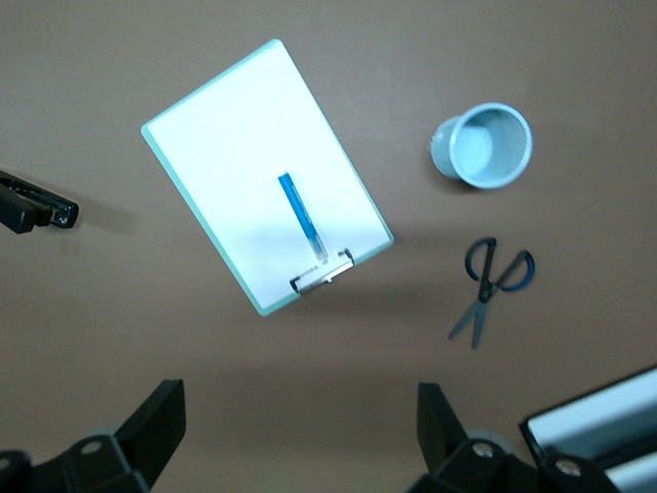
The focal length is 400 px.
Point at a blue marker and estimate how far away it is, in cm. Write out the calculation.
Pixel: (285, 182)
Edges: (282, 174), (324, 260)
Span in the image = sqrt((324 - 282)^2 + (260 - 174)^2) = 96 px
True span ≈ 13.0 cm
Distance from the camera = focal length * true span / span in the image = 400 * 13.0 / 96 = 54.2 cm
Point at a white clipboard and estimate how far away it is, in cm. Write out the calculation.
Pixel: (254, 125)
Edges: (208, 82), (316, 262)
Span in the image = sqrt((316 - 208)^2 + (262 - 82)^2) = 210 px
True span ≈ 27.8 cm
Distance from the camera = focal length * true span / span in the image = 400 * 27.8 / 210 = 53.0 cm
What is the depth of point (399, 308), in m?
0.57
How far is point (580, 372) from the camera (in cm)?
58.1
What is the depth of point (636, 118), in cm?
51.4
